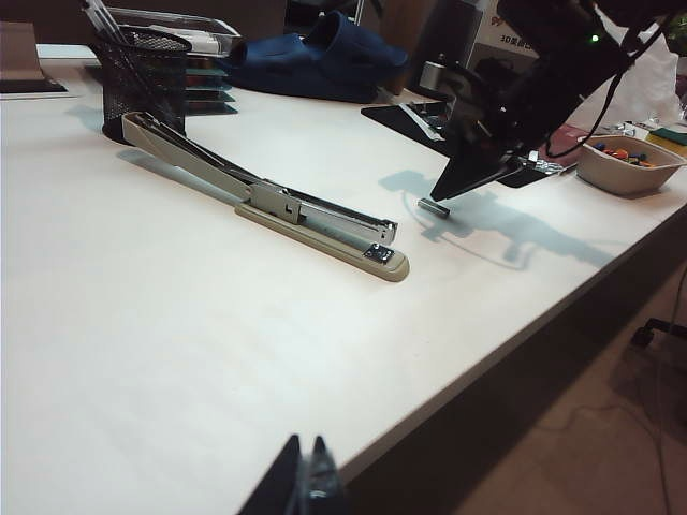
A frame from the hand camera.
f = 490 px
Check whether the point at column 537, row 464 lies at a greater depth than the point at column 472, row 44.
Yes
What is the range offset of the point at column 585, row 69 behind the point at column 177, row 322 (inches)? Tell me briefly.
That's about 3.8 inches.
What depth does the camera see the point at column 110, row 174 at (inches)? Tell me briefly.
Roughly 17.4 inches.
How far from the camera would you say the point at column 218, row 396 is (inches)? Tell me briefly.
Its depth is about 10.5 inches.
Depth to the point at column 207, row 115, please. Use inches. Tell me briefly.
Around 24.4 inches.
